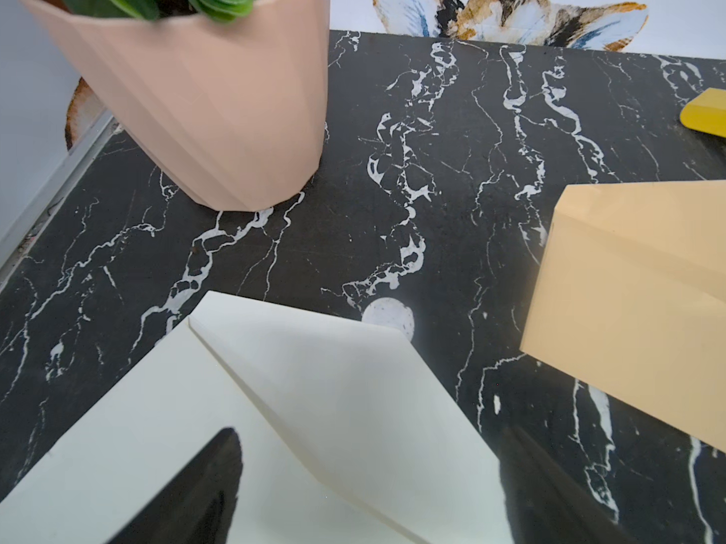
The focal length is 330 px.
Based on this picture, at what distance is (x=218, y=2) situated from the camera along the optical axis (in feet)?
0.383

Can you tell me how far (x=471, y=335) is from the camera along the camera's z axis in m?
0.190

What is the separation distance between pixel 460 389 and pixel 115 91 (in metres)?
0.207

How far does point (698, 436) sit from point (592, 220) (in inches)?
4.89

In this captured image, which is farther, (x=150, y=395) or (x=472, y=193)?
(x=472, y=193)

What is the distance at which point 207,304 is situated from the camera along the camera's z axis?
0.198m

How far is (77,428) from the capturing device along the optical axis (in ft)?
0.542

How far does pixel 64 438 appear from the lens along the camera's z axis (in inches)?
6.40

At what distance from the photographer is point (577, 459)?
0.526 feet

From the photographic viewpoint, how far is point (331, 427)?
0.168m

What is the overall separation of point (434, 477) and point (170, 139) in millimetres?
199

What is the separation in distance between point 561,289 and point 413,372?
105 mm

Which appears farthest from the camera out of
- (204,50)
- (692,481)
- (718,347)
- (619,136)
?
(619,136)

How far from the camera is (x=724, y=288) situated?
0.198 m

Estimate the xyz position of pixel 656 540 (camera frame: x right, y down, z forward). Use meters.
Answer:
(0.128, 0.109, 0.146)

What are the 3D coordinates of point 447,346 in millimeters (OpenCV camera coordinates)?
(48, 38, 187)

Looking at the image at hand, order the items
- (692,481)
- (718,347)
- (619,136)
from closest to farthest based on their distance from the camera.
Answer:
1. (692,481)
2. (718,347)
3. (619,136)

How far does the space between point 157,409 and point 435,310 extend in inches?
5.99

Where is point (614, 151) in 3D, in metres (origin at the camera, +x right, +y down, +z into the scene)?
(0.206, -0.093, 0.262)

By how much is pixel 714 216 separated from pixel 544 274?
104 millimetres

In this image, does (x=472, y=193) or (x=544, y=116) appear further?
(x=544, y=116)

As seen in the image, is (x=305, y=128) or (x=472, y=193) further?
(x=472, y=193)

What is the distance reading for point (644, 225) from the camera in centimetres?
20.8
